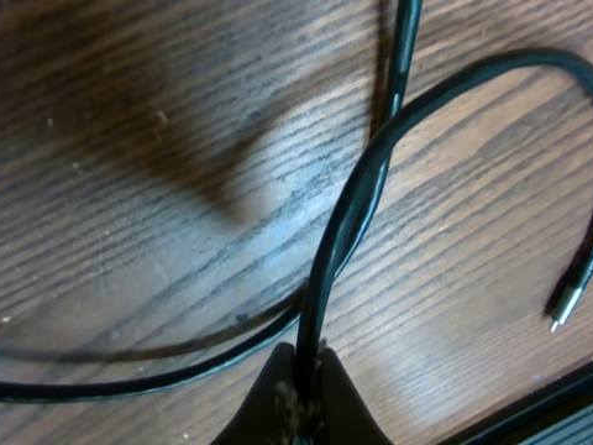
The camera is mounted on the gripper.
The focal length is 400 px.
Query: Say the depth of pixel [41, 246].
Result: Estimated at 9.8 cm.
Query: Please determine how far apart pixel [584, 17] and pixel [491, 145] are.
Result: Close to 4.0 cm.
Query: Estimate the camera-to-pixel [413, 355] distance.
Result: About 17.1 cm from the camera.
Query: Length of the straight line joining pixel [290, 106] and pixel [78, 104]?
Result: Just about 4.5 cm.
